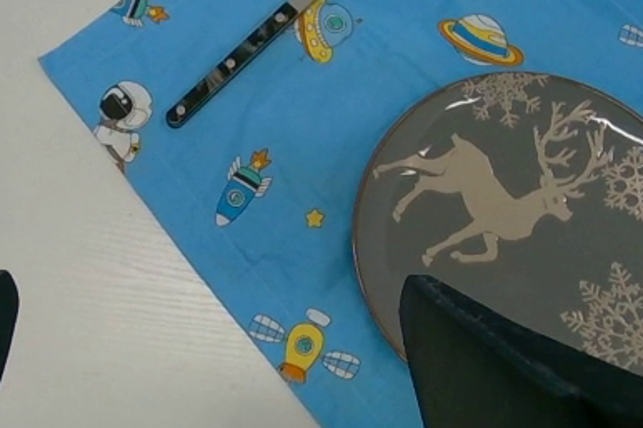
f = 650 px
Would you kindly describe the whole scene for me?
A patterned cloth with cartoon rockets, an astronaut, a planet and satellites lies on a pale tabletop. On it are a round plate with a reindeer design and a utensil with a dark, riveted handle, whose other end is out of view. Dark gripper fingers reach in from the edges of the picture.
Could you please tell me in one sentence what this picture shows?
A plate decorated with a reindeer and snowflakes sits on a space-themed cloth, with a black-handled utensil nearby.
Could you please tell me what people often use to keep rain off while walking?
An umbrella
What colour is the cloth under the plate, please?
The cloth is blue.
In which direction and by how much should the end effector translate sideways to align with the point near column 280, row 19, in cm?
Right: 3.7 centimeters.
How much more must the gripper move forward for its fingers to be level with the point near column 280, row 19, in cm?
29.8 centimeters.
